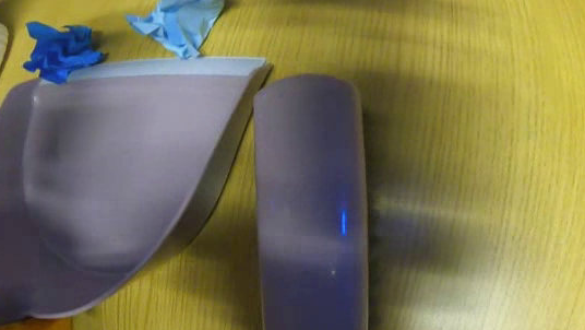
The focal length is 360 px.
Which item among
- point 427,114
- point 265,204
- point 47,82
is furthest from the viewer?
point 47,82

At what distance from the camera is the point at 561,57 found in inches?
5.48

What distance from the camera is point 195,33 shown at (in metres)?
0.183

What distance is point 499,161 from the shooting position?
5.46 inches

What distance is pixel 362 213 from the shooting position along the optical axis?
10.8 cm

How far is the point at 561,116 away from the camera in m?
0.134

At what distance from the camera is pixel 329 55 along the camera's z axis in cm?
16.6

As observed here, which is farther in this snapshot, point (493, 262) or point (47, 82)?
point (47, 82)

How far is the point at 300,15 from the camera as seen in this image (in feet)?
0.570

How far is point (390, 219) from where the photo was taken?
0.147 metres

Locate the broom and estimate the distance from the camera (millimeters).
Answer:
[310,256], 99 millimeters

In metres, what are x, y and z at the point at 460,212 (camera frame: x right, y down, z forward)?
(0.073, 0.020, 0.139)

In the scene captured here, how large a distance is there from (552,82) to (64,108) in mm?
290

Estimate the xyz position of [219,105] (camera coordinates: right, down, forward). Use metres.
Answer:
(-0.037, -0.036, 0.176)

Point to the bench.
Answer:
(563,178)

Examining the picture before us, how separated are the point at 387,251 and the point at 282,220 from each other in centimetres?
6.5

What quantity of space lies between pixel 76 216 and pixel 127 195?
1.81 inches

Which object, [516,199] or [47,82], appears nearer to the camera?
[516,199]

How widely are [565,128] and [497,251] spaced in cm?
7.9
